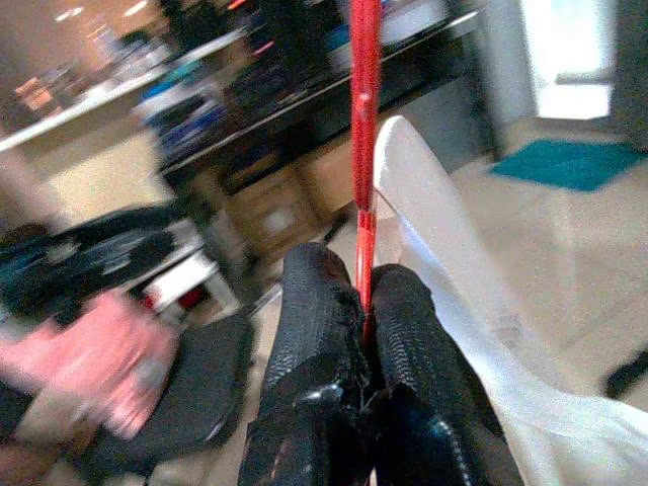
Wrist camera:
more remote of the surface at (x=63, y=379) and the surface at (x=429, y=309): surface at (x=63, y=379)
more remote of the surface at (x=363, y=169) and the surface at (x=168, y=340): surface at (x=168, y=340)
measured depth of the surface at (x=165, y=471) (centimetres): 87.1
